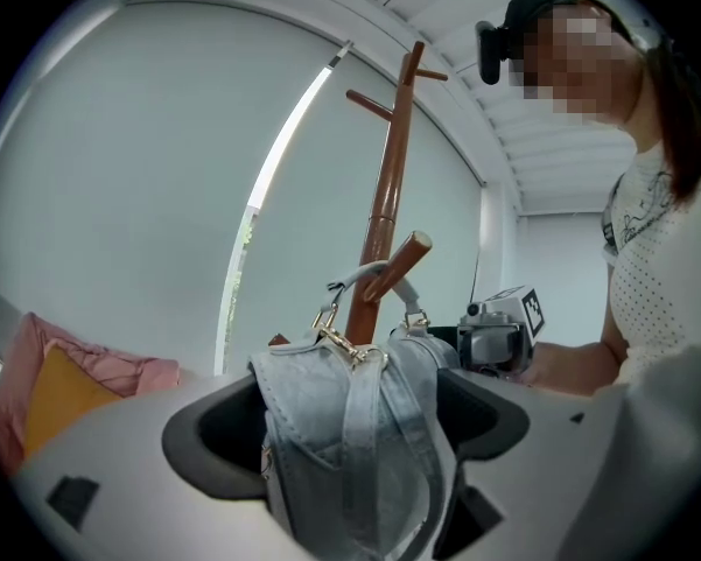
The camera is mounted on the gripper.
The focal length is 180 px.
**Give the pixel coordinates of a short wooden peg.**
column 405, row 258

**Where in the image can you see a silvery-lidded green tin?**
No silvery-lidded green tin in view, so I can't say.

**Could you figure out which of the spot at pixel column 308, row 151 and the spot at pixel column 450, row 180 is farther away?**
the spot at pixel column 450, row 180

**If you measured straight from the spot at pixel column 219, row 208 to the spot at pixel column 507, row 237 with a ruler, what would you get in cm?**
approx. 214.6 centimeters

